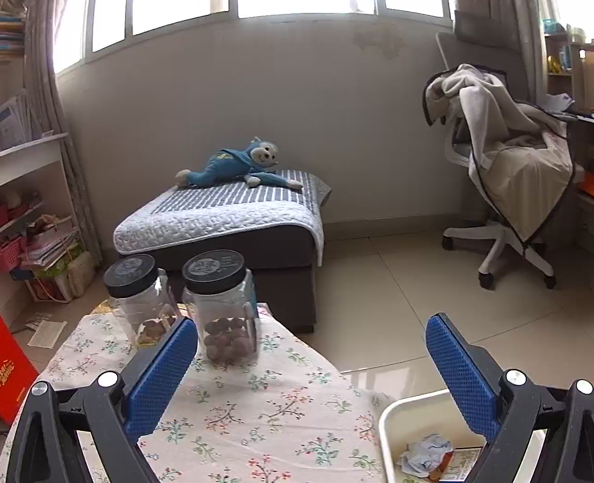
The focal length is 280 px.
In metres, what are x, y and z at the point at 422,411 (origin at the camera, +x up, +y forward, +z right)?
(-0.235, 0.314, 0.169)

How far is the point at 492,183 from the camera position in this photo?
685 millimetres

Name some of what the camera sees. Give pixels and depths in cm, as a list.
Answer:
- blue plush monkey (239, 166): 91.6 cm
- floral tablecloth (249, 419): 31.9 cm
- white bin (392, 415): 30.7 cm
- small printed box (456, 466): 31.9 cm
- padded bench (225, 221): 65.0 cm
- crumpled pale blue paper (426, 449): 34.2 cm

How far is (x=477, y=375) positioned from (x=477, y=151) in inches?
33.04

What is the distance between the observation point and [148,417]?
0.222 ft

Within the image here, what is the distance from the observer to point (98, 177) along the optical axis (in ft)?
3.683

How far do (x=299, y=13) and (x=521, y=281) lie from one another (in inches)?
55.90

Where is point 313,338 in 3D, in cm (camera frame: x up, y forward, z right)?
(-28.1, 79.6, 4.5)

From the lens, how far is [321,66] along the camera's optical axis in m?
1.008

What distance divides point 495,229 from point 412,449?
1.014 m

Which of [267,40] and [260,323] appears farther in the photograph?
[267,40]

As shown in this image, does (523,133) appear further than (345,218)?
No

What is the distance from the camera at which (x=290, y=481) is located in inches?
9.29

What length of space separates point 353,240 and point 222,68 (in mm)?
968

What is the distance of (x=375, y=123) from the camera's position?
1119 mm

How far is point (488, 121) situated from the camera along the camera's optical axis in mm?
685

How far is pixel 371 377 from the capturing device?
2.122ft

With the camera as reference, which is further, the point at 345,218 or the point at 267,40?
the point at 345,218
